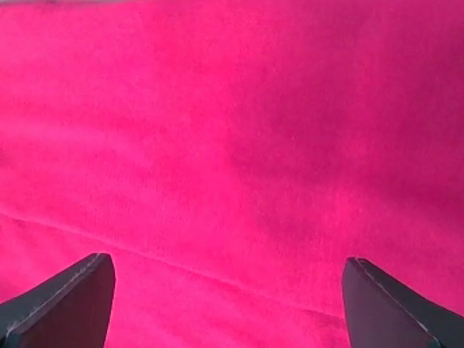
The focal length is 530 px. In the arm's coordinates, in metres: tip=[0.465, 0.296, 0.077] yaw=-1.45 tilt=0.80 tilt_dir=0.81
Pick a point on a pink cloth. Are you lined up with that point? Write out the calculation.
Pink cloth: at (341, 109)
Where the gripper would land if lowered straight down: (302, 220)
Gap right in the picture ≈ 0.013 m
Gap up in the picture ≈ 0.041 m
Picture right, in the arm's axes = (cos(yaw), sin(yaw)) = (cos(-1.45), sin(-1.45)) = (0.121, -0.993)
Picture up, in the arm's axes = (-sin(yaw), cos(yaw)) = (0.993, 0.121)
Move = gap right * picture right + gap up * picture up = 0.013 * (0.121, -0.993) + 0.041 * (0.993, 0.121) = (0.042, -0.008) m
New position = tip + move = (0.465, 0.296) + (0.042, -0.008) = (0.507, 0.288) m
Distance to move = sqrt(0.042^2 + (-0.008)^2) = 0.043 m
Lined up (within 0.02 m)? 0.043 >= 0.02, so no
